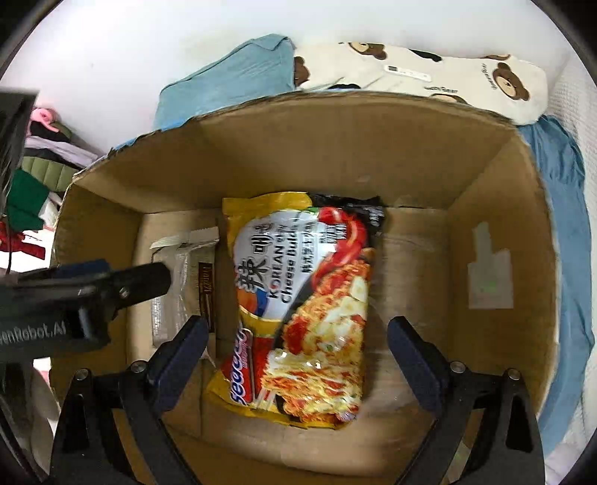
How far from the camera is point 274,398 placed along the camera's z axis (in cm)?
12.8

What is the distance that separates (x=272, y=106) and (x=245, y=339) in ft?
0.43

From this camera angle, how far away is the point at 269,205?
0.552 feet

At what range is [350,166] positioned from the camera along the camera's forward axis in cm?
12.5

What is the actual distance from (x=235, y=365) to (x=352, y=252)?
0.10 metres

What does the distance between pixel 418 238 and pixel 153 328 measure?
22.6 cm

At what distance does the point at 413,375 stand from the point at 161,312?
0.597ft

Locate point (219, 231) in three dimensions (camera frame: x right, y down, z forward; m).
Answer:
(-0.066, -0.018, 0.190)

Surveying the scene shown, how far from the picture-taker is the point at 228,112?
91mm

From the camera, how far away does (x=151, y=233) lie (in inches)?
8.65

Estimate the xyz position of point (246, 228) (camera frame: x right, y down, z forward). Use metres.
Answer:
(-0.036, -0.018, 0.166)

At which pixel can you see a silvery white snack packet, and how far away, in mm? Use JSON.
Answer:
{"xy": [187, 276], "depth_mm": 167}

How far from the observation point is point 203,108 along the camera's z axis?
73.2 cm

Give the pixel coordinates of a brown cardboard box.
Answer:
(493, 194)

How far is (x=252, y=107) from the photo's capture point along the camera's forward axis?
0.09 meters

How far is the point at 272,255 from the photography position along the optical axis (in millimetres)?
151

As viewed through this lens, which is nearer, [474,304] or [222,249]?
[474,304]

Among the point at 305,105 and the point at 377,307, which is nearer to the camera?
the point at 305,105

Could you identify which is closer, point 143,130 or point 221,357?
point 221,357
